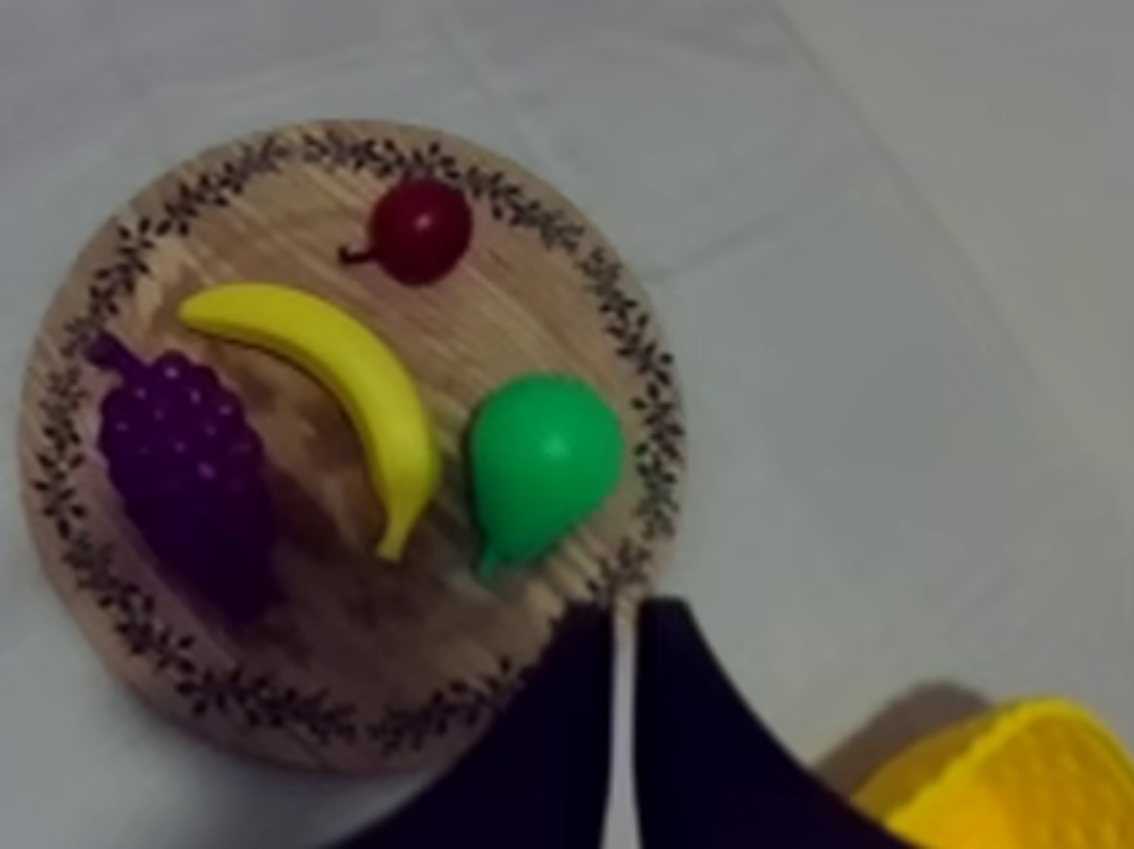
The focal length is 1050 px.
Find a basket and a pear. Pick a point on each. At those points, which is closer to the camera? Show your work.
Basket: pixel (1052, 826), depth ≈ 49.0 cm
Pear: pixel (540, 461), depth ≈ 42.2 cm
Compare the depths: 42.2 < 49.0
Answer: pear
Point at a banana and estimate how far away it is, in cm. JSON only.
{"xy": [382, 403], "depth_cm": 42.8}
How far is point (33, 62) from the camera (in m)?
0.431
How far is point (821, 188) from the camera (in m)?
0.583
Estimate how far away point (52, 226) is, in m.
0.418
